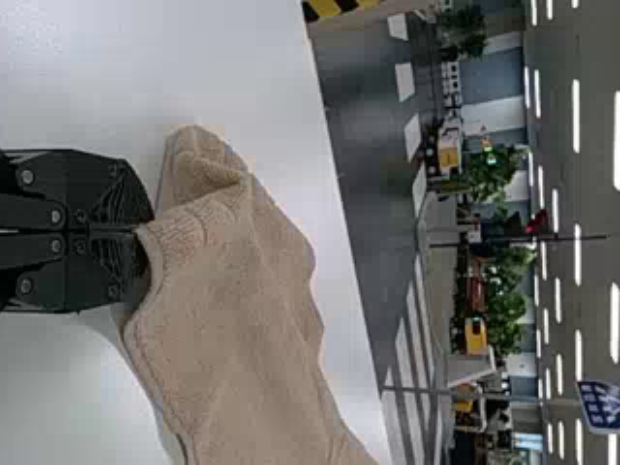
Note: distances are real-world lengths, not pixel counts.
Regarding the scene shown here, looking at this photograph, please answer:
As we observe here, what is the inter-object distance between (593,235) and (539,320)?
5303 millimetres

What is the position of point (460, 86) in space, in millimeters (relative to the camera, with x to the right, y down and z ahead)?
(4441, -4344, 12545)

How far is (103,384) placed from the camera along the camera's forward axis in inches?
8.60

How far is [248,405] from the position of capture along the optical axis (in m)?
0.307

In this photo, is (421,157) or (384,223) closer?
(384,223)

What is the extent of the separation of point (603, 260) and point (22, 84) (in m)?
7.982

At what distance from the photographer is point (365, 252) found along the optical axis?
3.806m

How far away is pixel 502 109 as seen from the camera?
12.175 m

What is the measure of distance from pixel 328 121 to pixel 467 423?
749.1cm

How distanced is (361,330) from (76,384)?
494 mm

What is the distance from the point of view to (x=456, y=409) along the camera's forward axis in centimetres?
844.4

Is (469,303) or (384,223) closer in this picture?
(384,223)

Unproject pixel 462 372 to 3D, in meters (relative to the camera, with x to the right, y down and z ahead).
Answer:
(2.584, 2.395, 7.227)

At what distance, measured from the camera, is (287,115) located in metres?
0.464

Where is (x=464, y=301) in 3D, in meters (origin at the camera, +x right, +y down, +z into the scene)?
(3.750, 1.680, 10.375)

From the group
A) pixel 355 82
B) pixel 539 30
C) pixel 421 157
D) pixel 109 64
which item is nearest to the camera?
pixel 109 64

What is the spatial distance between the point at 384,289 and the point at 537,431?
8.508m

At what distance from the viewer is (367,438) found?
0.640m

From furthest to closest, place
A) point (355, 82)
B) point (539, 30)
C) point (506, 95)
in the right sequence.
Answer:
point (506, 95), point (539, 30), point (355, 82)

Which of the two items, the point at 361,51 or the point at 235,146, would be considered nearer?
the point at 235,146

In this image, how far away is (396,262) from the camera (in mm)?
5028

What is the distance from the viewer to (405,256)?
18.614 feet

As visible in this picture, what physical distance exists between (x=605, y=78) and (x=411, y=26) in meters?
3.647
